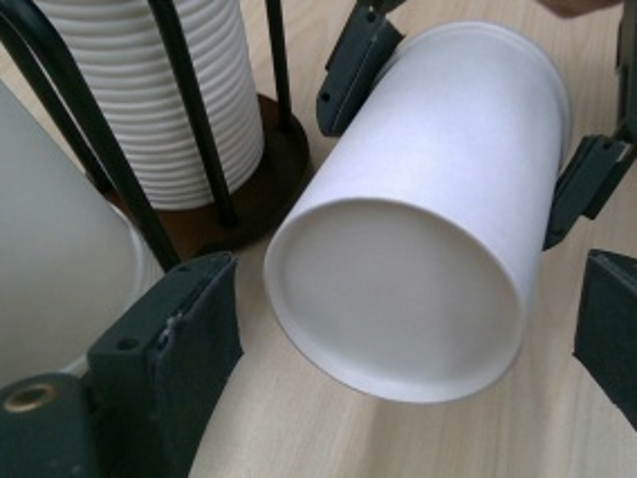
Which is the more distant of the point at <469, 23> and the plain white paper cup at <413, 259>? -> point at <469, 23>
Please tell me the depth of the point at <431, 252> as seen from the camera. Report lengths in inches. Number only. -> 3.5
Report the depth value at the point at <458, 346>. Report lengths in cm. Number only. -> 9.9
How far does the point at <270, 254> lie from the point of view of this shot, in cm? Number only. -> 10.0
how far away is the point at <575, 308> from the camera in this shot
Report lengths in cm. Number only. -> 19.9
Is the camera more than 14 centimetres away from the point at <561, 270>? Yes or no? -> yes
